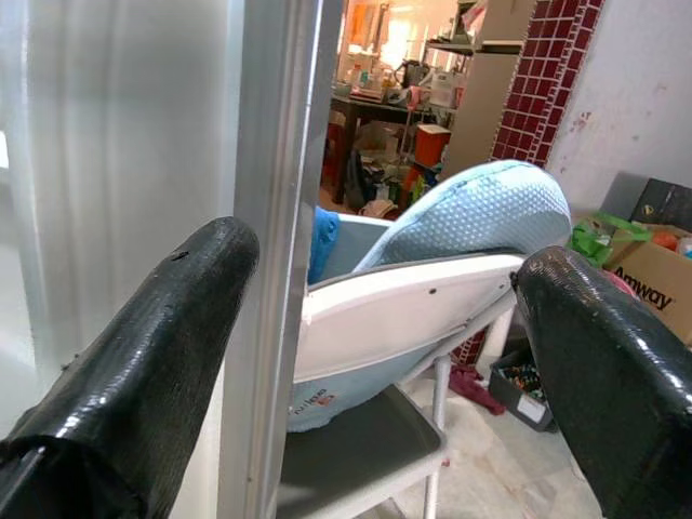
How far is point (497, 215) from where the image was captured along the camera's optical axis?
1.412 ft

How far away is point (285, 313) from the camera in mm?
224

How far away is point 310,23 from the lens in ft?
0.544

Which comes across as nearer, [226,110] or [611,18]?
[226,110]

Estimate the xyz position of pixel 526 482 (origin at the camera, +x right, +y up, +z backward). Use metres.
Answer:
(0.437, -0.562, -1.072)

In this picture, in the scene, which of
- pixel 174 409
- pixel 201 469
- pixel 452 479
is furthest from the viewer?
pixel 452 479

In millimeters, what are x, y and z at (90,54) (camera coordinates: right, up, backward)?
(-83, 64, -143)

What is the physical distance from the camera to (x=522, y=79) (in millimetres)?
1224

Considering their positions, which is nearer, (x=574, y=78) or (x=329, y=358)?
(x=329, y=358)

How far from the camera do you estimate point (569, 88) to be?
3.785ft

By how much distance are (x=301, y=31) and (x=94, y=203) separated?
0.101m

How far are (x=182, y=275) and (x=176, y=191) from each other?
0.120 m

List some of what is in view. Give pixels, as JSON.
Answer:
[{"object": "white chair", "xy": [400, 324]}]

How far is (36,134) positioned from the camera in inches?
5.70

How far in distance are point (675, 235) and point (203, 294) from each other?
150.7cm

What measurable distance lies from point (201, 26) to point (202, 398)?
144mm

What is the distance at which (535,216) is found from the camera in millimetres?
455

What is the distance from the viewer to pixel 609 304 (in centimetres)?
7.4
